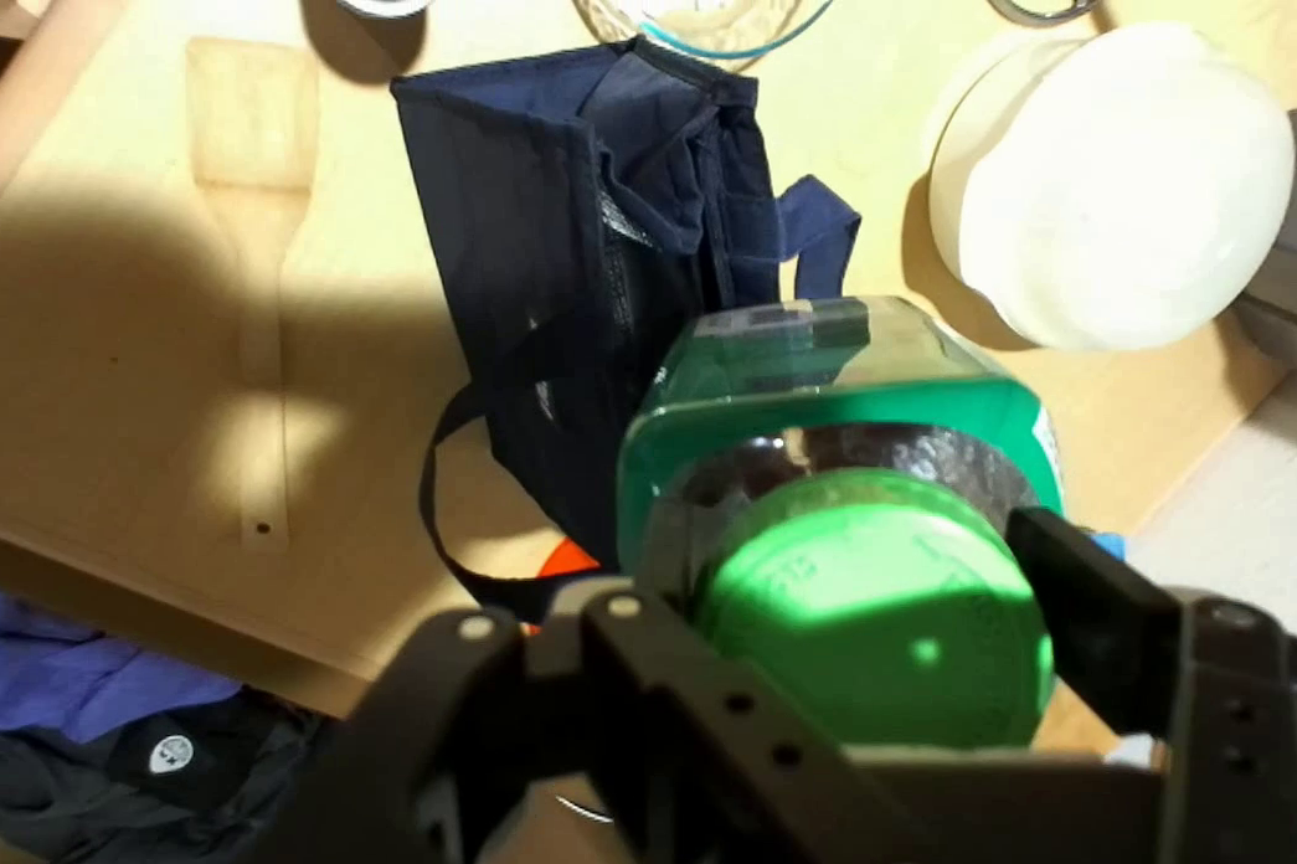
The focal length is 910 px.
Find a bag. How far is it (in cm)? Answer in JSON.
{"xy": [610, 225], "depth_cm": 33.6}
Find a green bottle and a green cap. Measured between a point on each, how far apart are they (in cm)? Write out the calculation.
Green bottle: at (837, 454), depth ≈ 16.1 cm
Green cap: at (869, 594), depth ≈ 13.5 cm
Gap in the image plane ≈ 2.0 cm
Depth gap = 16.1 − 13.5 = 2.6 cm
Distance = √(gap in the image plane² + depth gap²) = √(2.0² + 2.6²) = 3.3 cm
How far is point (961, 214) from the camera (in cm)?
57.3
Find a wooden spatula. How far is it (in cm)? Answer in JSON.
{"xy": [252, 78], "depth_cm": 46.8}
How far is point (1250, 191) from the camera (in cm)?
56.9
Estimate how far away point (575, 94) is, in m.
0.513
